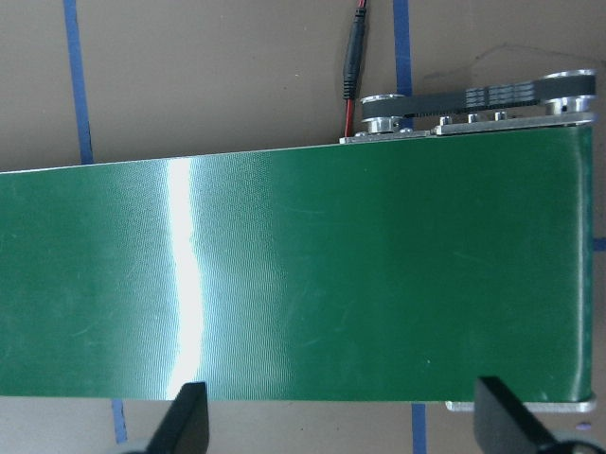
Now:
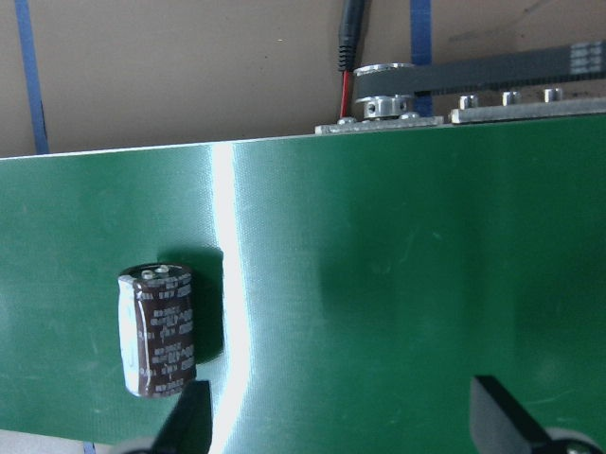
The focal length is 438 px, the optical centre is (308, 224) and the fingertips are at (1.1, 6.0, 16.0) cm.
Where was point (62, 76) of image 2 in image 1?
[109, 101]
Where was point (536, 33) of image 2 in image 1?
[485, 73]
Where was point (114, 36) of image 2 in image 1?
[156, 69]
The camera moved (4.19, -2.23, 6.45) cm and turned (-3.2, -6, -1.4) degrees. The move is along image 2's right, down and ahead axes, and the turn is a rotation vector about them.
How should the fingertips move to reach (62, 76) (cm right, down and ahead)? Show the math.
Match in image 1: (109, 101)
Lens distortion: small
With the camera's turn undone = (109, 101) rotated by (3.2, 6, 1.4) degrees = (162, 76)
Disparity in x = 162 - 62 = 100 px
Pixels from centre = 162 - 308 = -146 px
Depth = (focal length * move right - pixels from centre * move ahead) / disparity = (438 * 4.19 - (-146) * 6.45) / 100 = (1835.22 - (-941.7)) / 100 = 2776.92 / 100 = 27.8 cm
Right of the camera = (x - centre x) * depth / focal length = (62 - 308) * 27.8 / 438 = -15.6 cm
Down from the camera = (y - centre y) * depth / focal length = (76 - 224) * 27.8 / 438 = -9.4 cm
From the fingertips = (right, down, depth) - fingertips = (-15.6, -9.4, 27.8) - (1.1, 6.0, 16.0) = (-16.7, -15.4, 11.8) cm
If I closed now, would that point be between the fingertips? no
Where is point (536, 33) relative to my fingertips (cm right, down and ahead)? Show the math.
Match in image 1: (485, 73)
Lens distortion: small
With the camera's turn undone = (485, 73) rotated by (3.2, 6, 1.4) degrees = (550, 42)
Disparity in x = 550 - 536 = 14 px
Pixels from centre = 550 - 308 = 242 px
Depth = (focal length * move right - pixels from centre * move ahead) / disparity = (438 * 4.19 - 242 * 6.45) / 14 = (1835.22 - 1560.9) / 14 = 274.32 / 14 = 19.6 cm
Right of the camera = (x - centre x) * depth / focal length = (536 - 308) * 19.6 / 438 = 10.2 cm
Down from the camera = (y - centre y) * depth / focal length = (33 - 224) * 19.6 / 438 = -8.5 cm
From the fingertips = (right, down, depth) - fingertips = (10.2, -8.5, 19.6) - (1.1, 6.0, 16.0) = (9.1, -14.5, 3.6) cm
If I closed now, would that point be between the fingertips? no
